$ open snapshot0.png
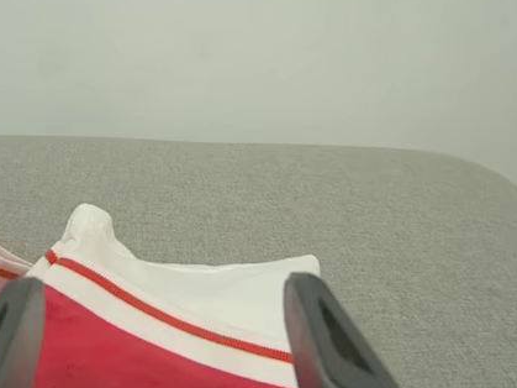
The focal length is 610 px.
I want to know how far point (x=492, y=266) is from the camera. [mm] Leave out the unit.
368
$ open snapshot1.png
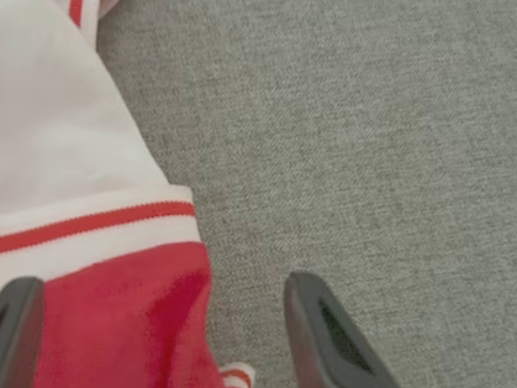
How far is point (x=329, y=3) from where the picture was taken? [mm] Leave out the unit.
197
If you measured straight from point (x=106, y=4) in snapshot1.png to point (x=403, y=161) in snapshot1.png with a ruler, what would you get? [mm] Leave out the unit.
95
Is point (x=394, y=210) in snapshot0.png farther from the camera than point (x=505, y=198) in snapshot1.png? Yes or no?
yes
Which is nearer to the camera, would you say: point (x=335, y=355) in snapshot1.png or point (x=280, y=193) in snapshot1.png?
point (x=335, y=355) in snapshot1.png
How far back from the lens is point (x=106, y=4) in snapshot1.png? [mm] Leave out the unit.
180
